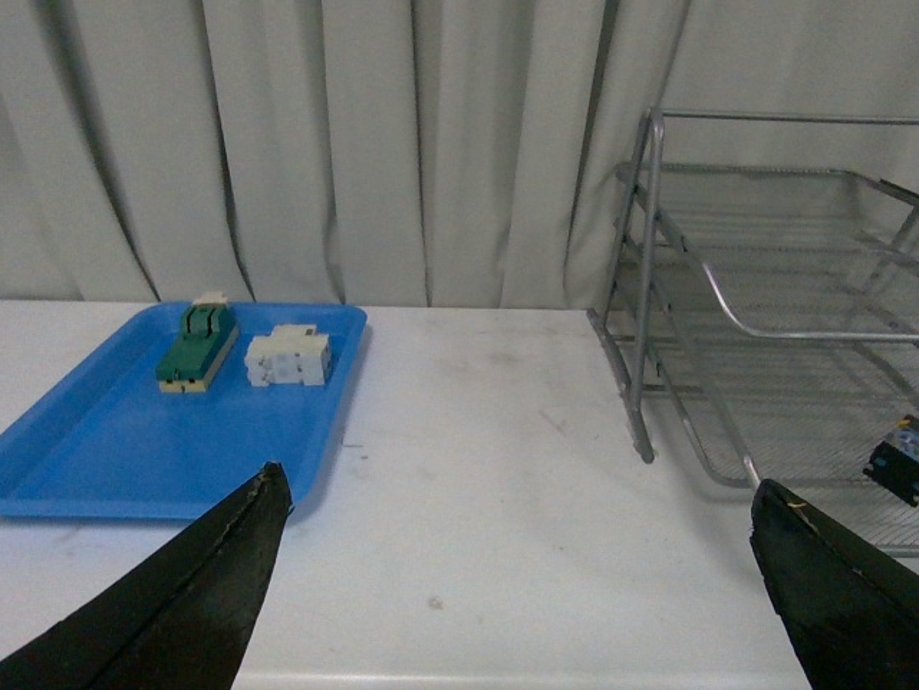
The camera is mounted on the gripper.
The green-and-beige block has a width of 5.4 centimeters.
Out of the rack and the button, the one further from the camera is the rack.
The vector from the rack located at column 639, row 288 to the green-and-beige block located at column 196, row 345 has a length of 44.2 centimeters.
